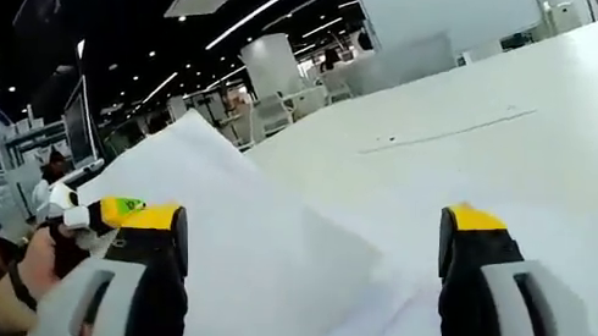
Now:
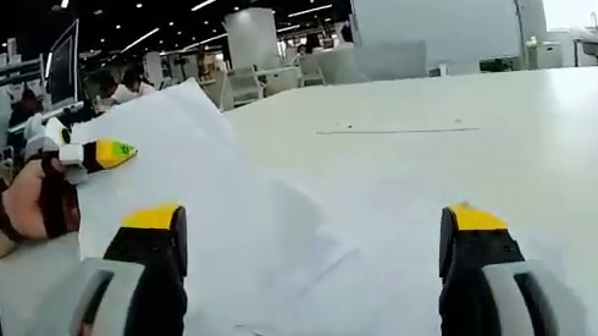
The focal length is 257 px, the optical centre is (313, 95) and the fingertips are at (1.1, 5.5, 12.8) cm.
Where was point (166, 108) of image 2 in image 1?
[173, 149]
